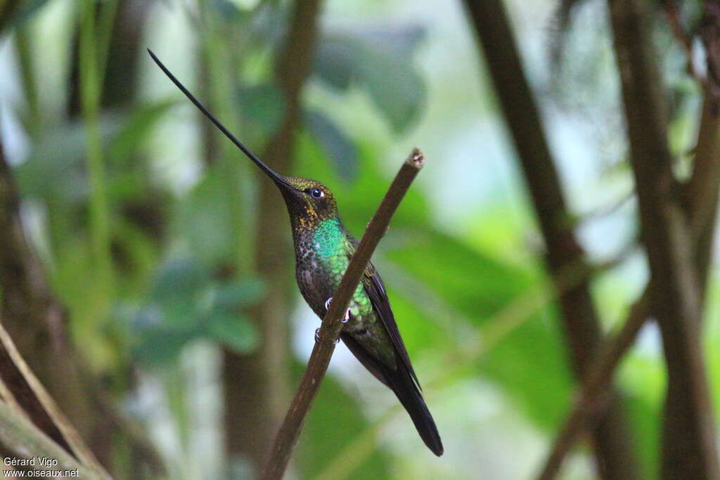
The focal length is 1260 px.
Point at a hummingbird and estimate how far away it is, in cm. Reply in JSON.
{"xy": [326, 276], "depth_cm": 55.8}
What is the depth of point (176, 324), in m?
0.650
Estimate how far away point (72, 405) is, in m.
0.627
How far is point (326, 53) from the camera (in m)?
0.772
